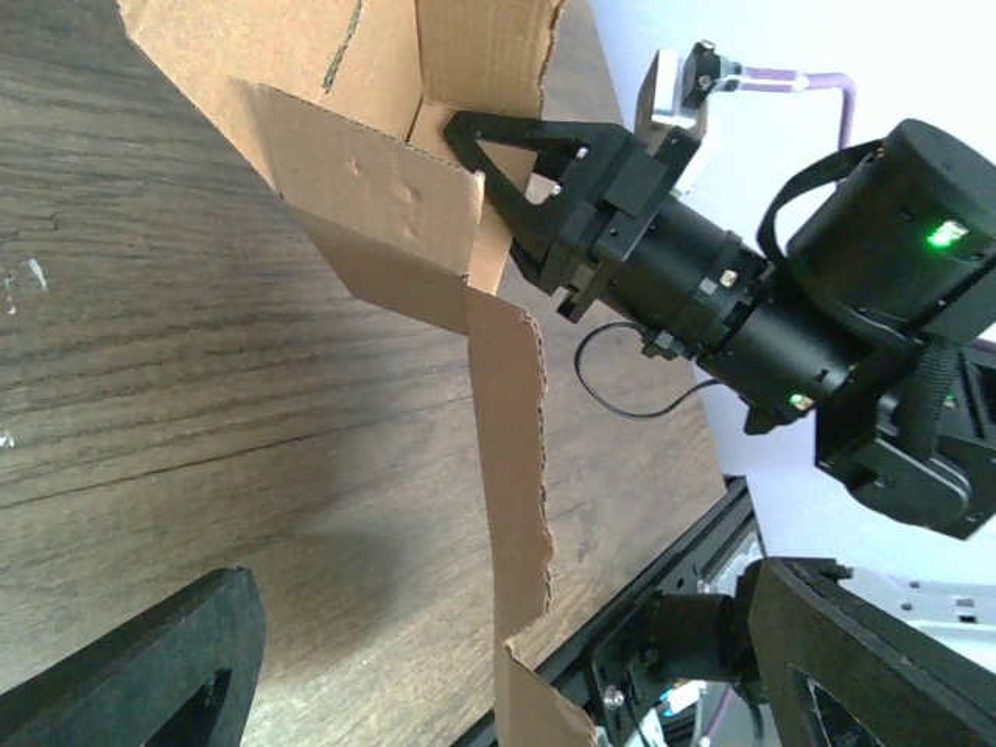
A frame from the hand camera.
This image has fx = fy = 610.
Shifting the gripper to the camera's right: is that moving closer to the white fleck near 33,263?

No.

Say the box near 333,94 is blown rightward. Does it drift toward the middle or the edge of the image?

The middle.

